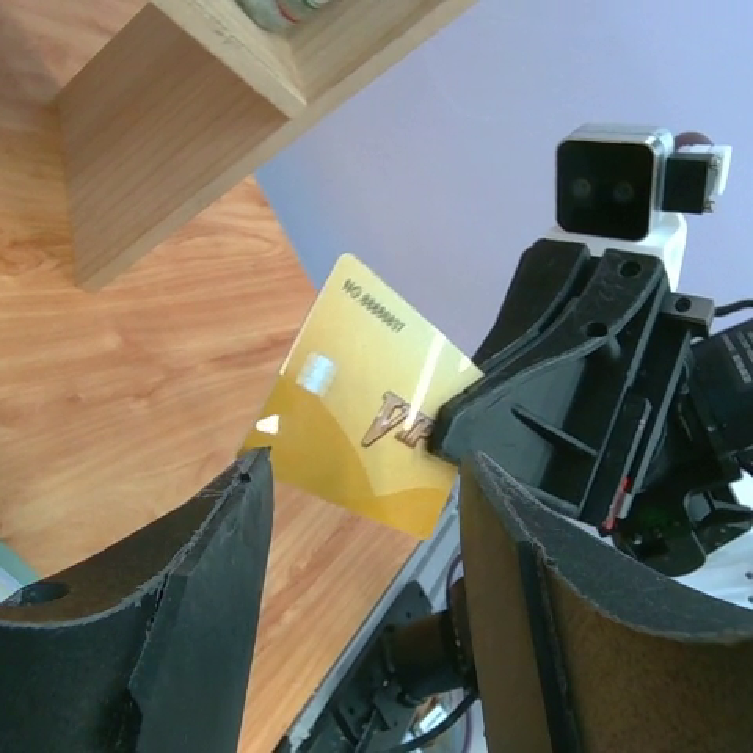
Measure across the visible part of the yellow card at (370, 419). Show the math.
Physical span ≈ 5.3 cm
Edges: (331, 501), (421, 317)
Apparent span = √((421 − 331)² + (501 − 317)²) = 205 px
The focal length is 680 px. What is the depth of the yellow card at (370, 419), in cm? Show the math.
Distance from the camera = focal length × physical span ÷ apparent span = 680 × 5.3 ÷ 205 = 17.6 cm
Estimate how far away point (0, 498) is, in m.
0.359
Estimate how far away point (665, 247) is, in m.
0.272
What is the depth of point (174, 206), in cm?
44.0
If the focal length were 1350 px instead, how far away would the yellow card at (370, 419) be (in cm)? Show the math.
Distance from the camera = focal length × physical span ÷ apparent span = 1350 × 5.3 ÷ 205 = 34.9 cm
